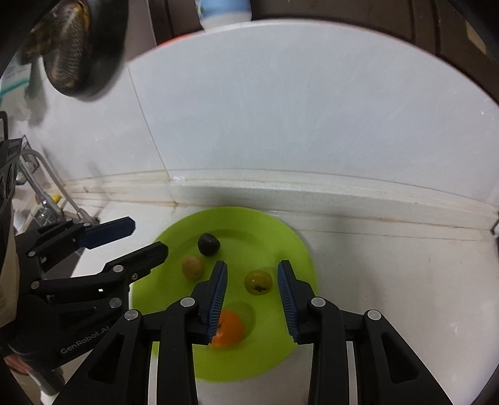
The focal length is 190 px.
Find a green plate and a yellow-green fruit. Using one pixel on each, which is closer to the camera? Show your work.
Green plate: at (255, 241), depth ~ 23.7 cm
Yellow-green fruit: at (257, 280), depth ~ 18.2 cm
Depths: 18.2 < 23.7
Closer: yellow-green fruit
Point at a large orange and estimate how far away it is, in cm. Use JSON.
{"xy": [229, 335], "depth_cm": 14.3}
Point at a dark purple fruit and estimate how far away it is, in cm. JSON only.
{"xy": [208, 245], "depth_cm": 22.4}
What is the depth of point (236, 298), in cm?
19.5
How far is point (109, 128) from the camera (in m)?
0.227
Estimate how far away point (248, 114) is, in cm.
19.1
